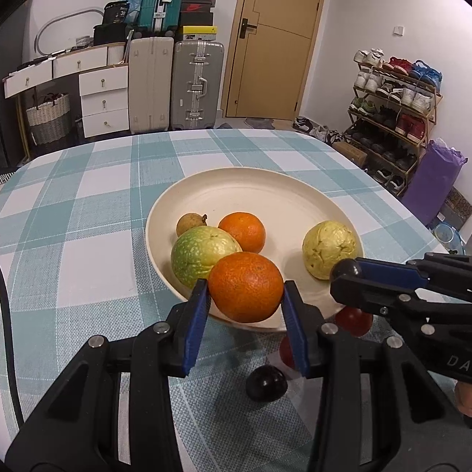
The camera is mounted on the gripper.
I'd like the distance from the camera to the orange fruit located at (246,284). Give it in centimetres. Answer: It's 10.2 cm away.
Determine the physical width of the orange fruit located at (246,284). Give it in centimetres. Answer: I'd say 3.8 cm.
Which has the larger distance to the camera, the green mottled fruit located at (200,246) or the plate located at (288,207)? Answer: The plate is further.
